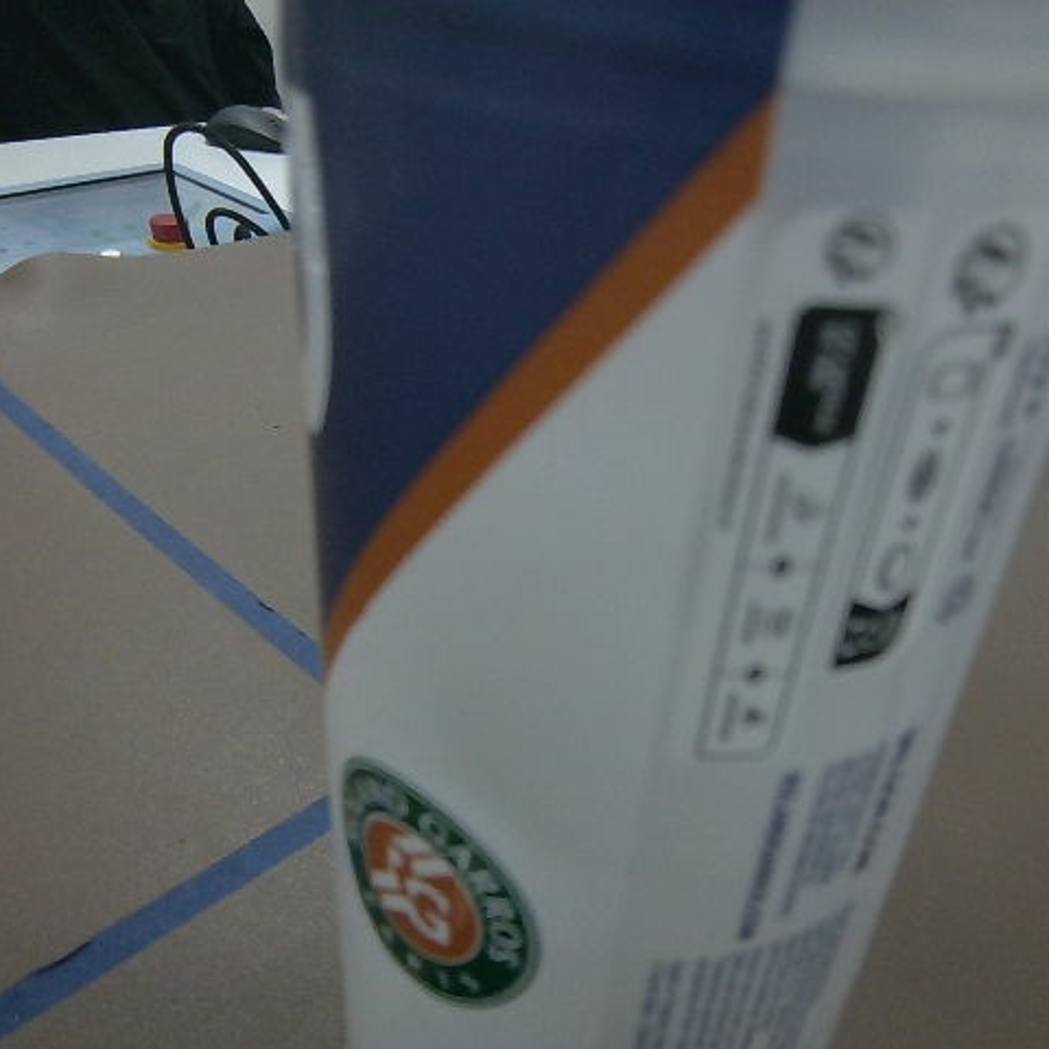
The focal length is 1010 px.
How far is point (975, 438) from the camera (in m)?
0.09
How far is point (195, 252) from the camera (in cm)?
58.1
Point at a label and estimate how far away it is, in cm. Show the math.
Location: (446, 912)
Edge pixels: (344, 783), (513, 995)
Size in pixels = sqrt((513 - 344)^2 + (995 - 783)^2) = 271 px
Physical size ≈ 2.8 cm
Distance from the camera = focal length * physical size / size in pixels = 1010 * 2.8 / 271 = 10.4 cm
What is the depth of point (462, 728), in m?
0.09
